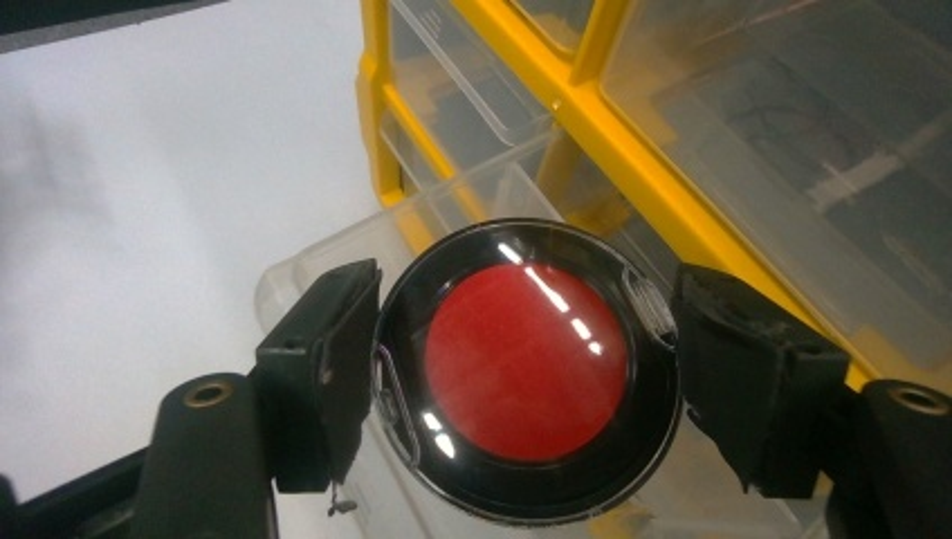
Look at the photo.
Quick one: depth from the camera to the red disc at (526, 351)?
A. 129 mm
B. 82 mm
B.
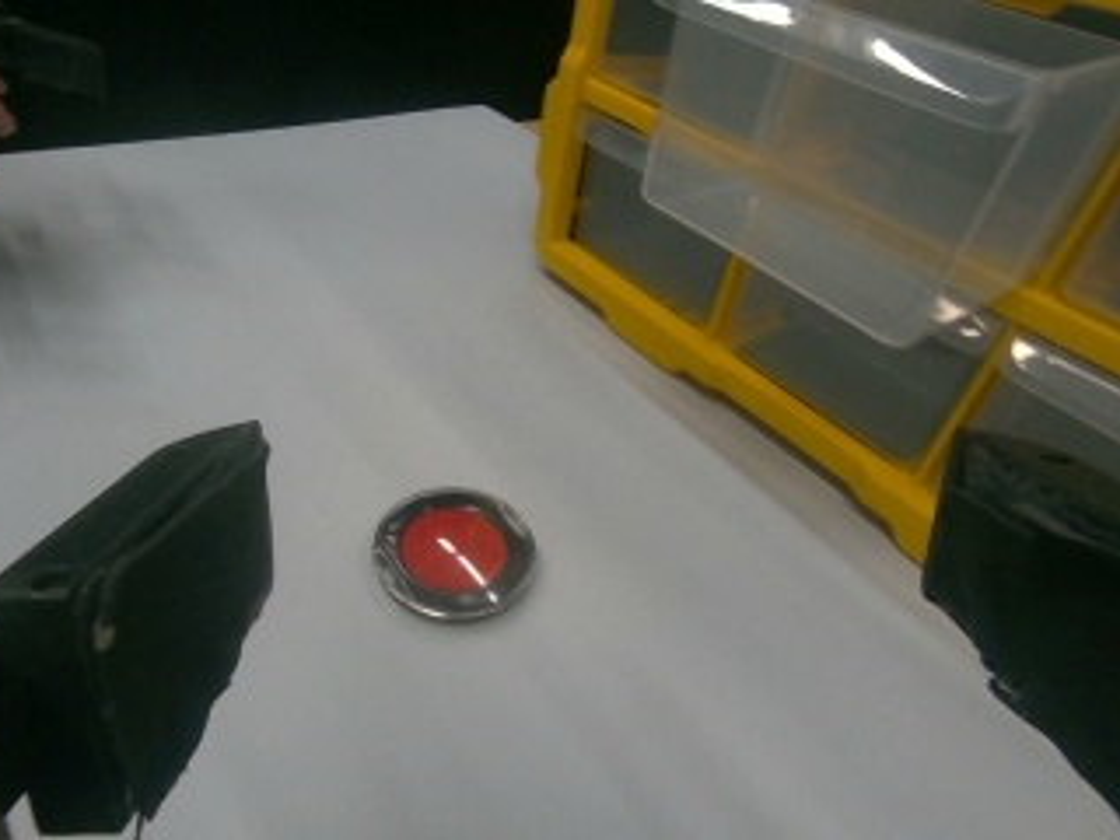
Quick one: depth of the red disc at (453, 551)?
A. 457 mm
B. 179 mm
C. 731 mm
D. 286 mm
D.
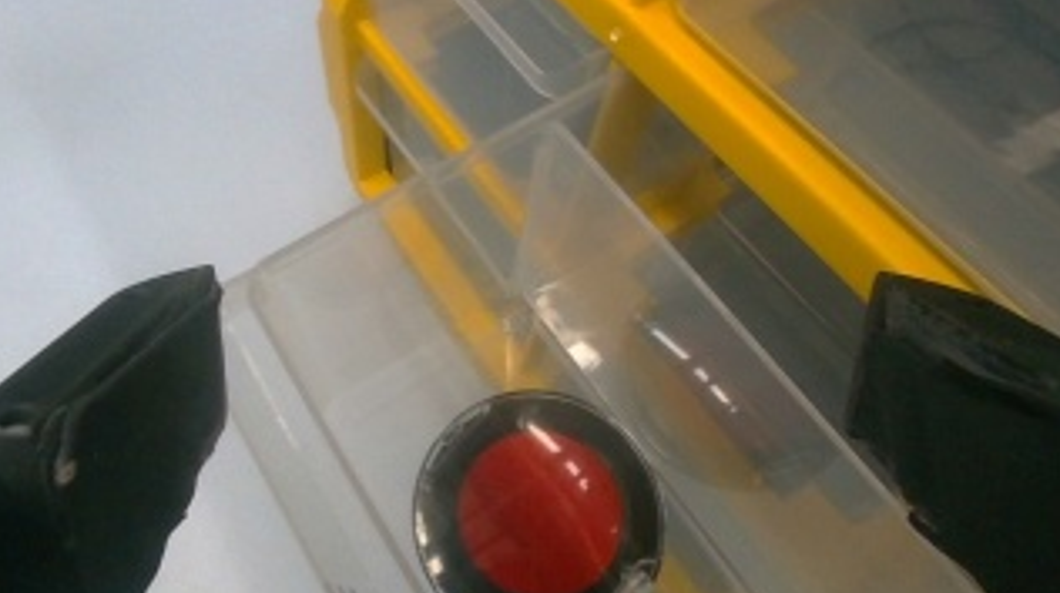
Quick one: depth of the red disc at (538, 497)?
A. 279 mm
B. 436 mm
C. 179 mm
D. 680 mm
C.
